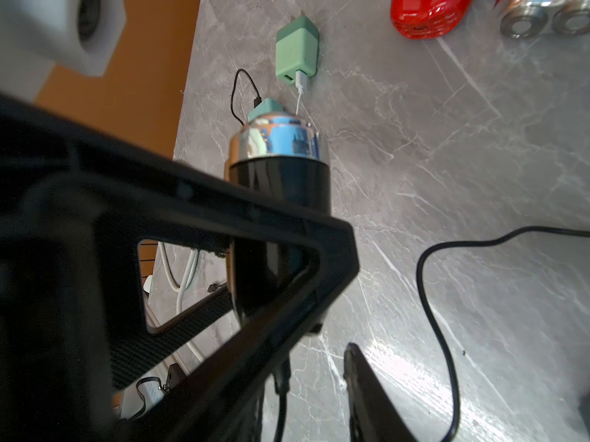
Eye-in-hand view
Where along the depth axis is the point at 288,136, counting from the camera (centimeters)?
8.0 centimeters
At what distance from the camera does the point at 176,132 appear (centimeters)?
49.0 centimeters
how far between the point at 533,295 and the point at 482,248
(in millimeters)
33 millimeters
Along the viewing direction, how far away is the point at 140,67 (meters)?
0.435 meters
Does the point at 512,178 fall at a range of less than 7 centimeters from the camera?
No
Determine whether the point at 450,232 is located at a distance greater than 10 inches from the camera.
No
